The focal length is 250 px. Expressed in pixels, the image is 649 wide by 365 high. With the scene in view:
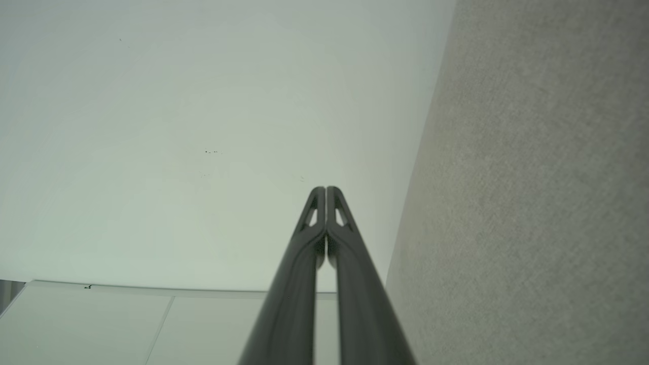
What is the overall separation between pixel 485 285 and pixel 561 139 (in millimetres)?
142

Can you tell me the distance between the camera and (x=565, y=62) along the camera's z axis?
0.483 ft

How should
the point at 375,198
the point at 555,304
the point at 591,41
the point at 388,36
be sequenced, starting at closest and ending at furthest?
the point at 591,41 < the point at 555,304 < the point at 388,36 < the point at 375,198

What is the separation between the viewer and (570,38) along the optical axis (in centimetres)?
14.4

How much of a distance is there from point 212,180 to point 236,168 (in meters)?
0.086

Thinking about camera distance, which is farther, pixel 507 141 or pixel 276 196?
pixel 276 196

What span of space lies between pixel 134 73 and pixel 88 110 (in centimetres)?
18.3

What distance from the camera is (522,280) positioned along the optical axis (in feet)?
0.595

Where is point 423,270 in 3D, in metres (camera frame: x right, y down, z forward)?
(0.152, 0.138, 0.372)

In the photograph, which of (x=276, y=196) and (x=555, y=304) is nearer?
(x=555, y=304)

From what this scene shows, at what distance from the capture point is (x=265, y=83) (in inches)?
22.75

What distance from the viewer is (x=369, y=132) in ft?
2.088

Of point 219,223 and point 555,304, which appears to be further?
point 219,223

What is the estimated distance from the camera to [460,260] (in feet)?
0.869

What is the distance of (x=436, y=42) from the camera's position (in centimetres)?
50.5

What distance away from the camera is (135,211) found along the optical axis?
0.777 m

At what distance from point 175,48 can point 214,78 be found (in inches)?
3.79

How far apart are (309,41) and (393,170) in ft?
1.295

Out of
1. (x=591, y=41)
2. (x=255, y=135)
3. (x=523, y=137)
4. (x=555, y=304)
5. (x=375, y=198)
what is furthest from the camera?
(x=375, y=198)

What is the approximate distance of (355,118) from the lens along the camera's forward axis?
0.616 m

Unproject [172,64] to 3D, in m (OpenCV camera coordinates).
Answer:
(-0.344, -0.263, 0.551)

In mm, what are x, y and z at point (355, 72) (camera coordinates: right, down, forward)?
(72, -241, 553)

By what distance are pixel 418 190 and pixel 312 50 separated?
1.217 ft
